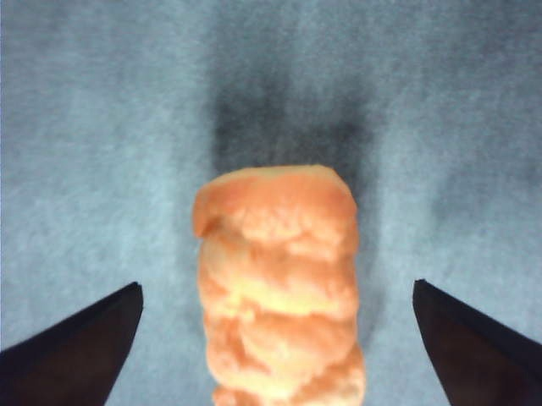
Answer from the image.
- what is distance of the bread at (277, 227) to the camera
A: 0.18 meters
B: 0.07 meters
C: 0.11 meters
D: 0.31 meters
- C
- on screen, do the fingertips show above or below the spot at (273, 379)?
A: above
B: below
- A
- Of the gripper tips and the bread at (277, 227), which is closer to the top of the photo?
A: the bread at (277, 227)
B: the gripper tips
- A
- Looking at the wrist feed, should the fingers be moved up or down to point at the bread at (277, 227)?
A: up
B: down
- A
